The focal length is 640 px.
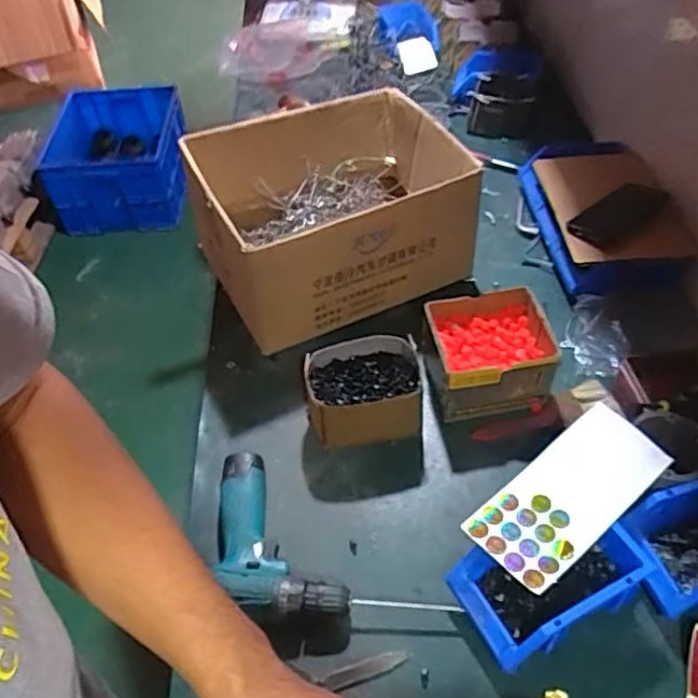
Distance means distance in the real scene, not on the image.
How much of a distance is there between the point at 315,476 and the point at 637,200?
0.64 m

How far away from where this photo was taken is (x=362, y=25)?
1.49m

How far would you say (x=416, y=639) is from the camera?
2.173 ft

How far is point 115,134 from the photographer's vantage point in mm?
2534

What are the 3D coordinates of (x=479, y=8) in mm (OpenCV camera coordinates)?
(309, -796, 1556)

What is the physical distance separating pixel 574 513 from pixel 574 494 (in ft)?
0.07

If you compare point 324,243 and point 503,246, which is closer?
point 324,243

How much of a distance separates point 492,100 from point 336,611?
1.04 metres

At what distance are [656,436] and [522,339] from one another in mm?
212

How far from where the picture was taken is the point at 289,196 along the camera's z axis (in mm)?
1062

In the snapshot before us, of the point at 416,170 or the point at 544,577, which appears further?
the point at 416,170

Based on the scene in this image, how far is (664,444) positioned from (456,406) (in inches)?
10.01

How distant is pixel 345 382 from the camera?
0.83m

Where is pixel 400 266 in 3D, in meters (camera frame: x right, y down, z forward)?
(0.076, -0.119, 0.948)

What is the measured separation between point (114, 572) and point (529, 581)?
0.41 meters

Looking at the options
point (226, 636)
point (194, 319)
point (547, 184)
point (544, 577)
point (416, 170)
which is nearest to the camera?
point (226, 636)

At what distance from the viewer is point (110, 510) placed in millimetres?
381

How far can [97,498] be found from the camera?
381 mm

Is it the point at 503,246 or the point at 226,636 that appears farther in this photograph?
the point at 503,246

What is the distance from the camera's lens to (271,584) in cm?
66.4

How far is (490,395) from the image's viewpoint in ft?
2.69

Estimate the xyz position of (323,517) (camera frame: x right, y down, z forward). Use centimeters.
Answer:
(-3.0, 20.5, 76.9)

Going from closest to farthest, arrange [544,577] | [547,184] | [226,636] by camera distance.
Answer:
[226,636] < [544,577] < [547,184]
